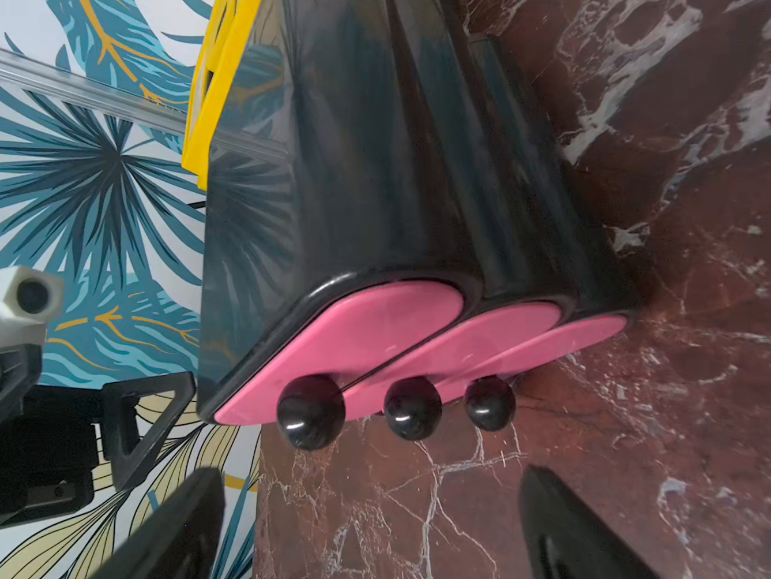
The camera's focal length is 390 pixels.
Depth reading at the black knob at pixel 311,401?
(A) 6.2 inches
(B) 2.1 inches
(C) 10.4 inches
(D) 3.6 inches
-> A
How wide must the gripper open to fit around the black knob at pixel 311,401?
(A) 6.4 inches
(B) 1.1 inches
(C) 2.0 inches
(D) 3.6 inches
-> B
